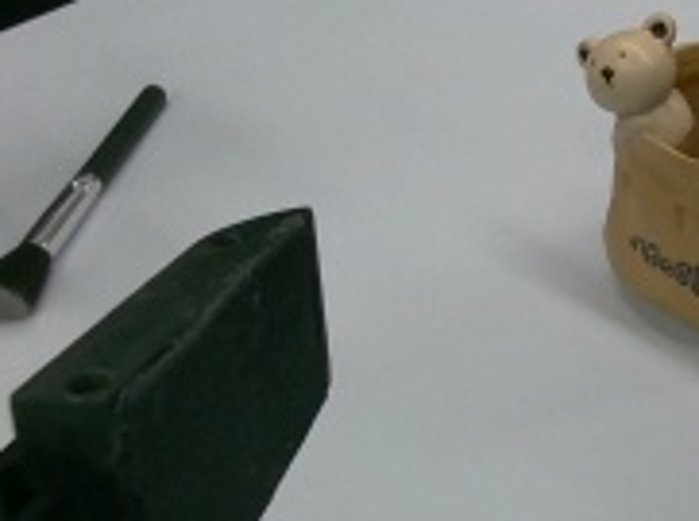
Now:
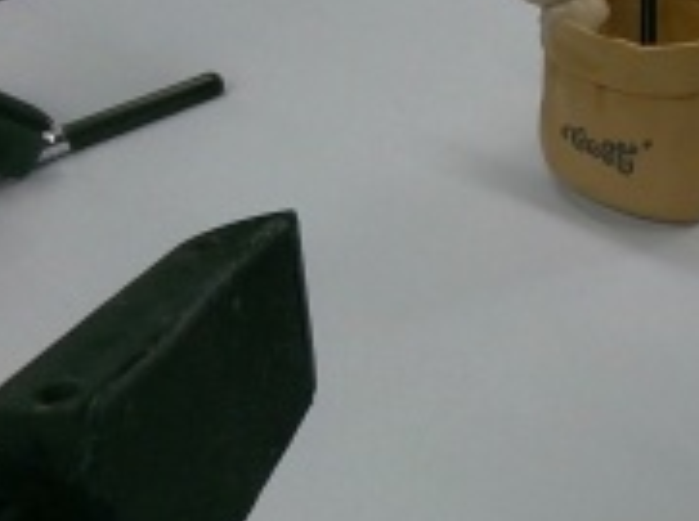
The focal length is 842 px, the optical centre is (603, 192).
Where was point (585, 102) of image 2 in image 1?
[661, 220]
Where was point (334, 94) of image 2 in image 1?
[379, 154]
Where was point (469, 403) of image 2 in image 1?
out of view
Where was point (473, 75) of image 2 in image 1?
[528, 139]
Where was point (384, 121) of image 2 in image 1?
[432, 192]
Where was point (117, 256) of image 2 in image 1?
hidden
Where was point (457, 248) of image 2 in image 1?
[511, 362]
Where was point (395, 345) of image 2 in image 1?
[443, 483]
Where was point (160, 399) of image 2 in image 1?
on the gripper
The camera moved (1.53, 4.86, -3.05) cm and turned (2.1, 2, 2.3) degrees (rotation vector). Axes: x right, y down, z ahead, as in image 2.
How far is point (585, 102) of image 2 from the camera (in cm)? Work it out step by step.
Match in image 1: (661, 220)
Lens distortion: small
With the camera's turn undone = (661, 220) rotated by (-2.1, -2, -2.3) degrees = (633, 249)
Parallax in y = 249 - 102 = 147 px
Pixels from centre = 249 - 192 = 57 px
Depth = (focal length × move down - pixels from centre × move ahead) / parallax = (842 × 4.86 - 57 × (-3.05)) / 147 = (4092.12 - (-173.85)) / 147 = 4265.97 / 147 = 29.0 cm
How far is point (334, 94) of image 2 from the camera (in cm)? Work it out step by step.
Match in image 1: (379, 154)
Lens distortion: small
With the camera's turn undone = (379, 154) rotated by (-2.1, -2, -2.3) degrees = (347, 194)
Parallax in y = 194 - 94 = 100 px
Pixels from centre = 194 - 192 = 2 px
Depth = (focal length × move down - pixels from centre × move ahead) / parallax = (842 × 4.86 - 2 × (-3.05)) / 100 = (4092.12 - (-6.1)) / 100 = 4098.22 / 100 = 41.0 cm
